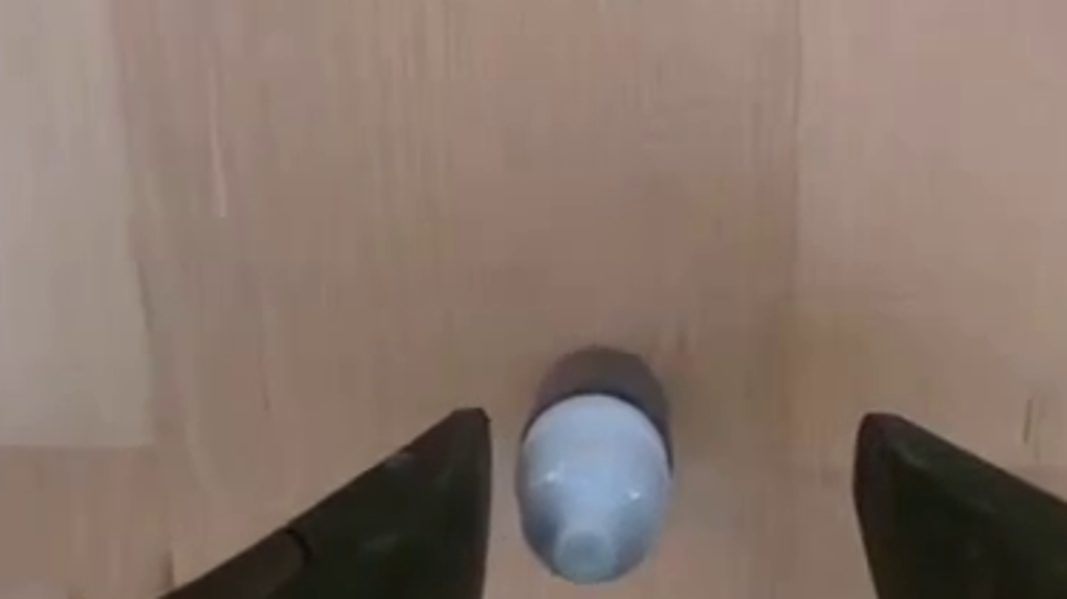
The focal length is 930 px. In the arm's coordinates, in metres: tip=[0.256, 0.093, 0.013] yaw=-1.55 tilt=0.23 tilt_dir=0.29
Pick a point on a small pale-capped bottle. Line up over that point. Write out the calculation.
Small pale-capped bottle: pixel (594, 469)
Going straight down, the gripper lands at: (684, 477)
Offset right in the picture ≈ -0.010 m
Offset up in the picture ≈ 0.005 m
Picture right, in the arm's axes = (cos(yaw), sin(yaw)) = (cos(-1.55), sin(-1.55)) = (0.021, -1.000)
Picture up, in the arm's axes = (-sin(yaw), cos(yaw)) = (1.000, 0.021)
Move = offset right × picture right + offset up × picture up = -0.010 × (0.021, -1.000) + 0.005 × (1.000, 0.021) = (0.005, 0.010) m
New position = tip + move = (0.256, 0.093) + (0.005, 0.010) = (0.261, 0.103) m
Length of the move = √(0.005² + 0.010²) = 0.011 m
Lined up already (within 0.02 m)? 0.011 < 0.02, so yes
